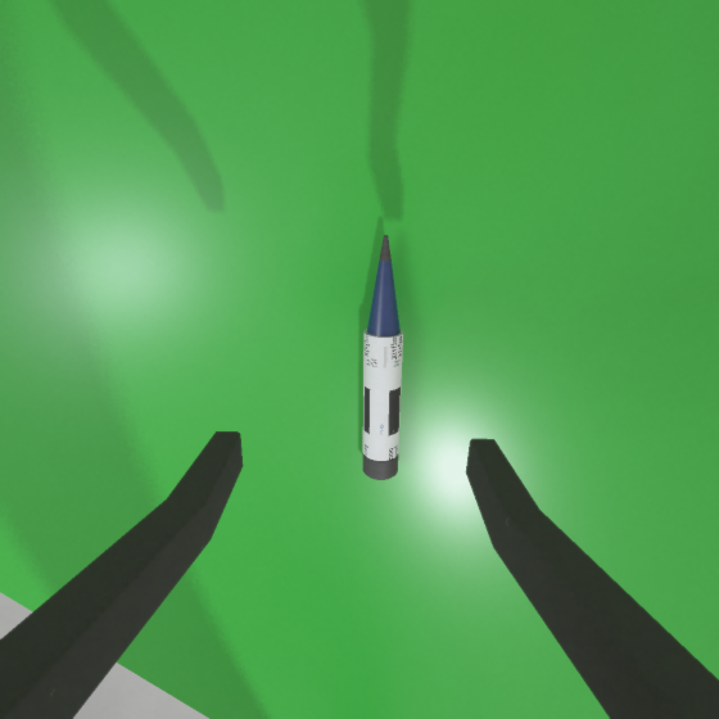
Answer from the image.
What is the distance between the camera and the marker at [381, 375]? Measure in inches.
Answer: 8 in
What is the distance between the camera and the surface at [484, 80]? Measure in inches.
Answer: 7 in
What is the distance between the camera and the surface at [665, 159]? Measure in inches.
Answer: 7 in
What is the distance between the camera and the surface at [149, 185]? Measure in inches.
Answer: 7 in
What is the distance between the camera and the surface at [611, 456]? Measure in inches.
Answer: 9 in
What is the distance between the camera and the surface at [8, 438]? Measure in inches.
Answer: 9 in
